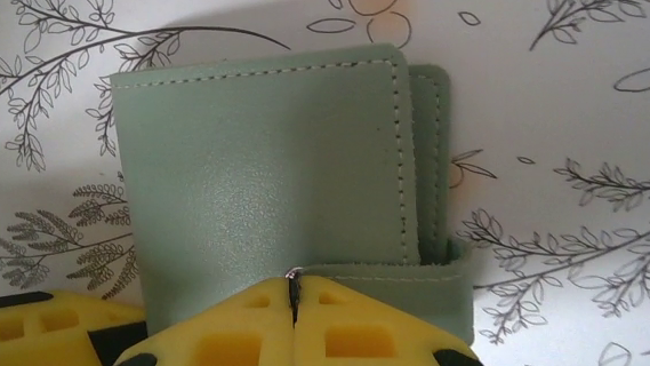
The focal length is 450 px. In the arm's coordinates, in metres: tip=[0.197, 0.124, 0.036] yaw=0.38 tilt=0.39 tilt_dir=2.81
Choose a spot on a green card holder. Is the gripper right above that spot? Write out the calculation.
Green card holder: pixel (267, 165)
Where the gripper would land: (304, 279)
Gap right in the picture ≈ -0.008 m
Gap up in the picture ≈ 0.027 m
Picture right, in the arm's axes = (cos(yaw), sin(yaw)) = (cos(0.38), sin(0.38)) = (0.929, 0.371)
Picture up, in the arm's axes = (-sin(yaw), cos(yaw)) = (-0.371, 0.929)
Move = gap right × picture right + gap up × picture up = -0.008 × (0.929, 0.371) + 0.027 × (-0.371, 0.929) = (-0.017, 0.022) m
Target = tip + move = (0.197, 0.124) + (-0.017, 0.022) = (0.180, 0.146) m
Length of the move = √((-0.017)² + 0.022²) = 0.028 m
Lined up (within 0.02 m)? 0.028 ≥ 0.02, so no
